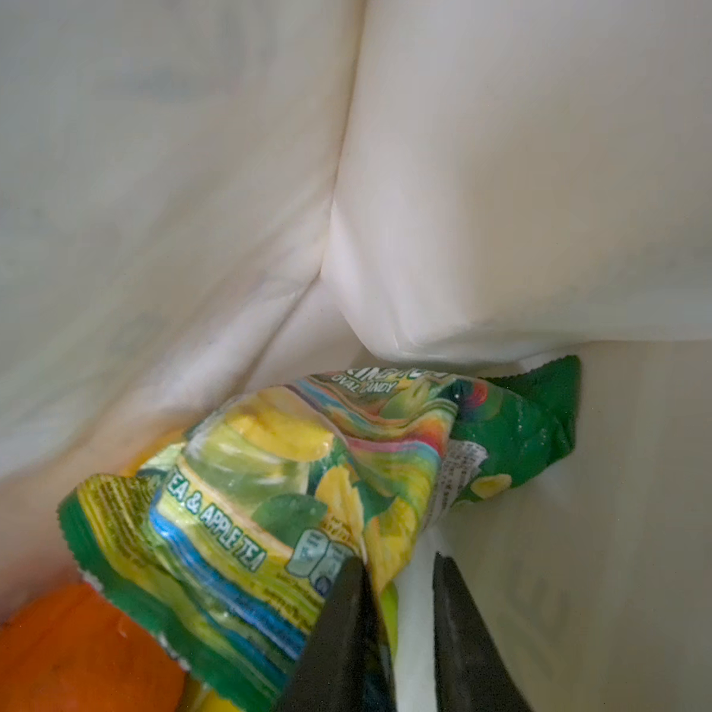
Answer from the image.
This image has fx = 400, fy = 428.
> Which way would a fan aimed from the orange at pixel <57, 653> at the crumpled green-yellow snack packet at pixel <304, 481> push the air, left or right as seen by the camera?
right
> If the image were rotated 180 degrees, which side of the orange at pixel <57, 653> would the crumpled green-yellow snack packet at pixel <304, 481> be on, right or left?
left
